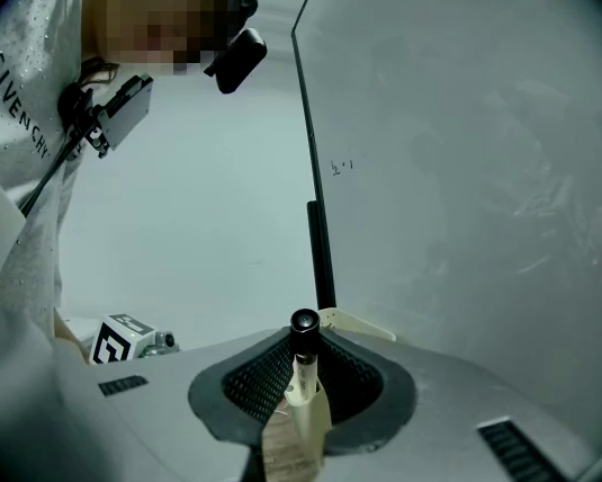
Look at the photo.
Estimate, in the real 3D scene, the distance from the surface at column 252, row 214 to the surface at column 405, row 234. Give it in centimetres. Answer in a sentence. The distance of the surface at column 252, row 214 from the surface at column 405, row 234 is about 68.5 cm.
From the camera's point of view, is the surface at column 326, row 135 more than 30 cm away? No.
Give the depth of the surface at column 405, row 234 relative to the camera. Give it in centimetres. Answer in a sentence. The distance from the camera to the surface at column 405, row 234 is 13.2 cm.
